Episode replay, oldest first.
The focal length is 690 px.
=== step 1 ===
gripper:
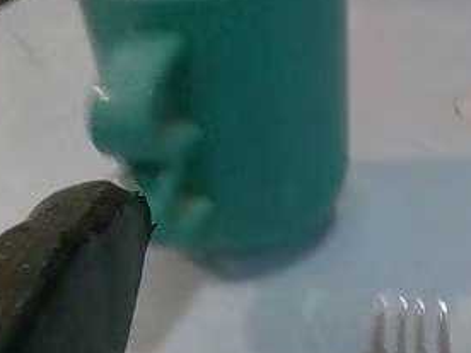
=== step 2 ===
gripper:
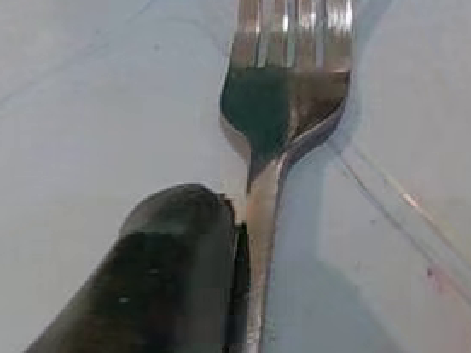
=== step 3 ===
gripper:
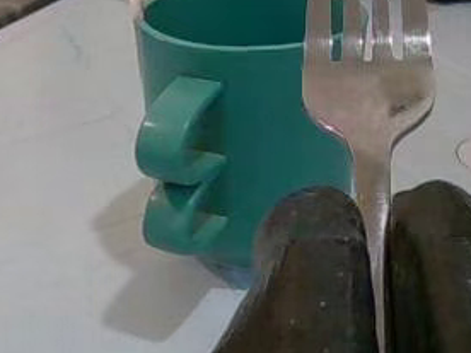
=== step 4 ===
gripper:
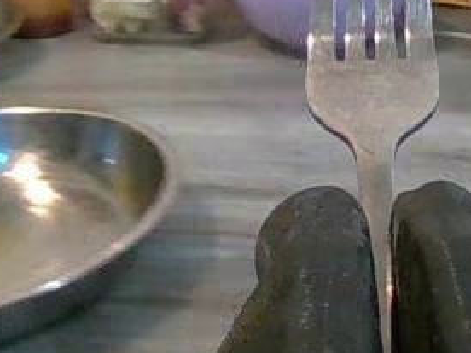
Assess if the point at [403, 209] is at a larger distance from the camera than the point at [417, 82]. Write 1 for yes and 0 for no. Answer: 0
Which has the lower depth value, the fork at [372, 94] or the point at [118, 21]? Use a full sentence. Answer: Depth-wise, of the fork at [372, 94] and the point at [118, 21], the nearer is the fork at [372, 94].
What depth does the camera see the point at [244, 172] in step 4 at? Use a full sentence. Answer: Relative to the camera, the point at [244, 172] in step 4 sits at a depth of 12.7 in.
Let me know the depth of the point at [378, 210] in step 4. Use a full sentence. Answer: The distance from the camera to the point at [378, 210] in step 4 is 4.3 in.
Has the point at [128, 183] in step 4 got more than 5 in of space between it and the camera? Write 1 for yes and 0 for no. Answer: 1
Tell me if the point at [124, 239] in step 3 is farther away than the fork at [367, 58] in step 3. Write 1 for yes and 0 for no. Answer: 1
